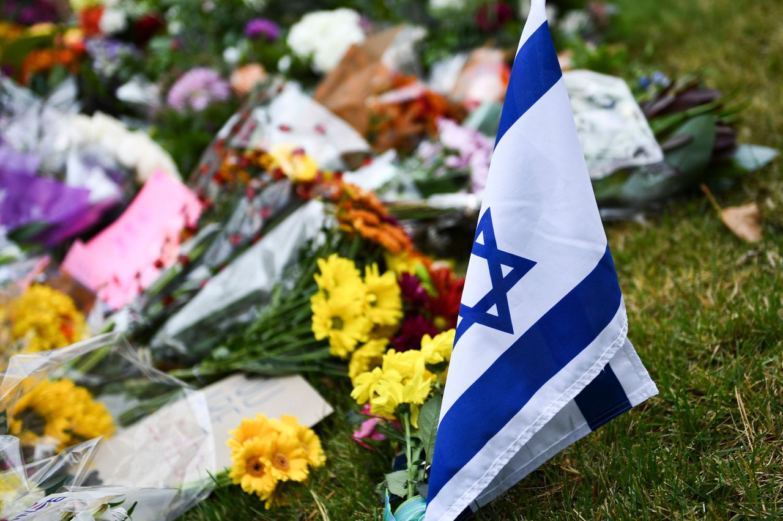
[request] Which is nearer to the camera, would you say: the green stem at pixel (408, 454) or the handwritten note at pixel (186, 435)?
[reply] The green stem
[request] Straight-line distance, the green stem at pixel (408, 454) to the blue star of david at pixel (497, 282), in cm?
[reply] 18 centimetres
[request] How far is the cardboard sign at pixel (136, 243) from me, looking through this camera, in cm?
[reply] 119 centimetres
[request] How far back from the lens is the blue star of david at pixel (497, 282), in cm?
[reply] 70 centimetres
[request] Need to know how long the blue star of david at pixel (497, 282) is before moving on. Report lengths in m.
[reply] 0.09 metres
